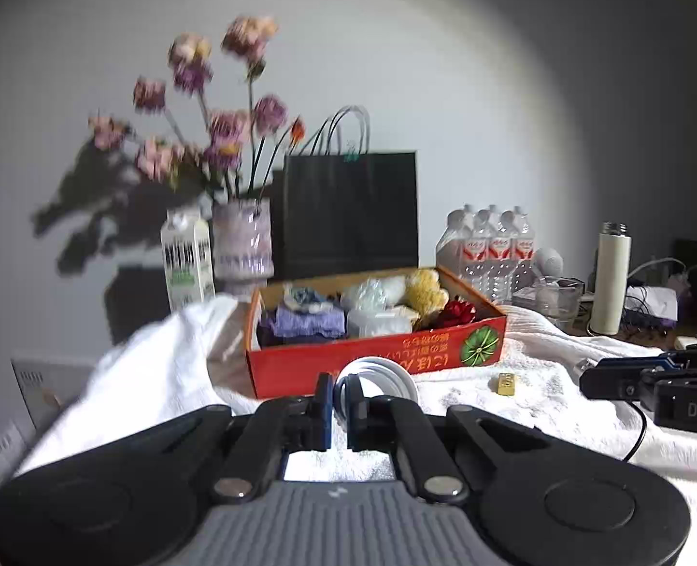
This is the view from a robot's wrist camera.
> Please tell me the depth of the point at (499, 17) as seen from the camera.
663 mm.
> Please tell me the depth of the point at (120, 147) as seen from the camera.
698 mm.
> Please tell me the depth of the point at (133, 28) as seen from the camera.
623 mm.
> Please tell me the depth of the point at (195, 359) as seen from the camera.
418 mm.
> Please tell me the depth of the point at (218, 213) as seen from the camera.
639 mm.
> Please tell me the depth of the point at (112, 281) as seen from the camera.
768 mm.
